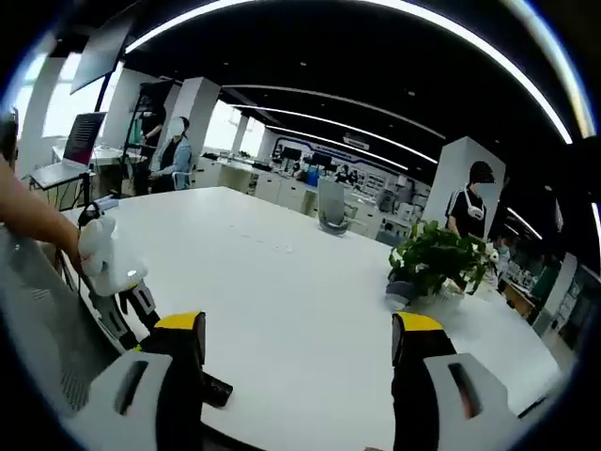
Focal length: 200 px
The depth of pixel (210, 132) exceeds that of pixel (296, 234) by 341 centimetres.
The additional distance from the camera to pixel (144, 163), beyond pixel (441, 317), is 130 centimetres.
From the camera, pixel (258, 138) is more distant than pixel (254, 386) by 465 centimetres.
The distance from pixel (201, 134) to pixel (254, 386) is 486 centimetres.
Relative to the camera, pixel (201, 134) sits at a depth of 385 centimetres.
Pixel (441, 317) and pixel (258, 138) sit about 536 centimetres from each other.
